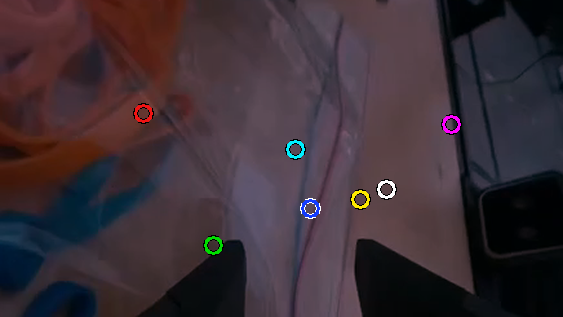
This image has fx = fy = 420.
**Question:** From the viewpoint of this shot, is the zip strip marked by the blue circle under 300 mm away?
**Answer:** Yes

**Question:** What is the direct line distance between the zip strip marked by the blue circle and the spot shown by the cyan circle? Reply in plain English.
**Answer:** I get 24 mm.

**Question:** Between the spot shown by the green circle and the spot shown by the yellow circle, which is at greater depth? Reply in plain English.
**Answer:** Probably the spot shown by the yellow circle.

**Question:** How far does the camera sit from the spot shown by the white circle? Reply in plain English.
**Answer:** Looks like 199 mm.

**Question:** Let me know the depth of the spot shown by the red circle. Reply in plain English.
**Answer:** 118 mm from the camera.

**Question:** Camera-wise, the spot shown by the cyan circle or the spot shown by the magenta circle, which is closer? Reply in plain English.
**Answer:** the spot shown by the cyan circle

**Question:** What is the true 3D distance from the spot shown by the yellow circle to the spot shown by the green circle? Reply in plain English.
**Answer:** About 81 mm apart.

